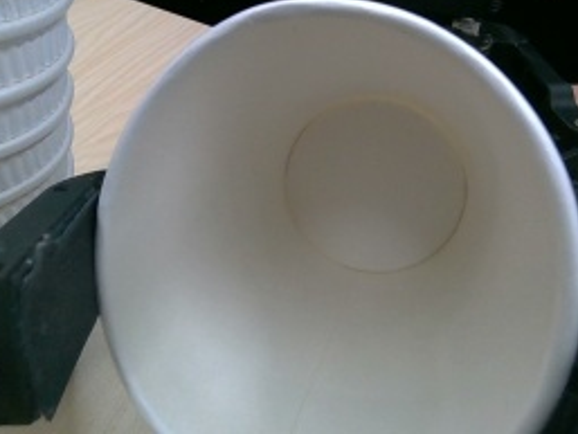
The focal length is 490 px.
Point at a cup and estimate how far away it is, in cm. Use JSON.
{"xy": [342, 232], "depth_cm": 10.8}
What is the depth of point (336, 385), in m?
0.09
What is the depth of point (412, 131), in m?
0.10
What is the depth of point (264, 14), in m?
0.07
